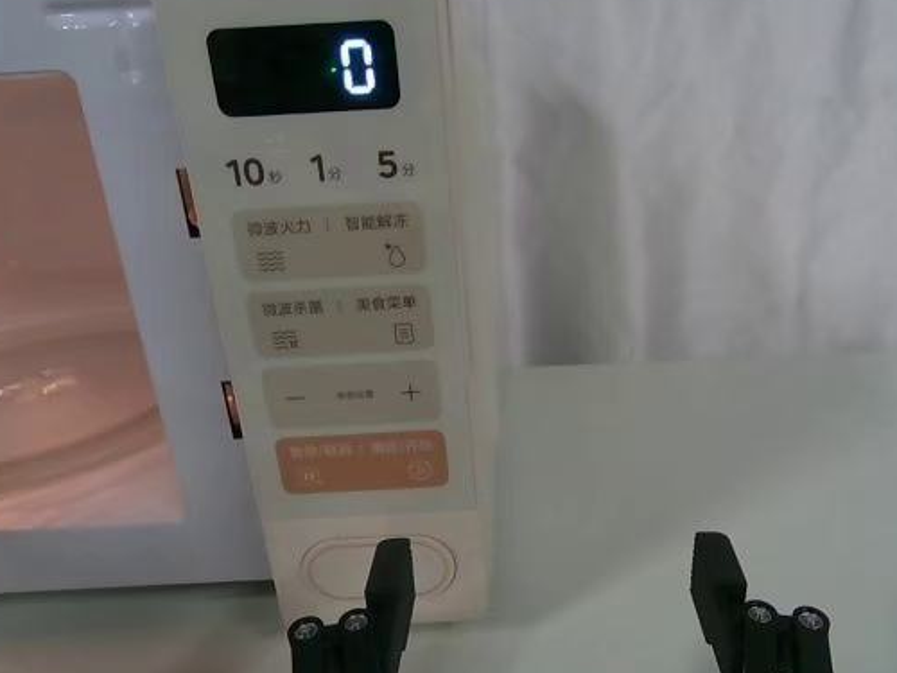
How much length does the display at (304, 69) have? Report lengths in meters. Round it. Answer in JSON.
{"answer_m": 0.05}

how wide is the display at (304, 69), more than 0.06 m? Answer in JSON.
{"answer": false}

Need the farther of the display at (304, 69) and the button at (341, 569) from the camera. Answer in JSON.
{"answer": "button"}

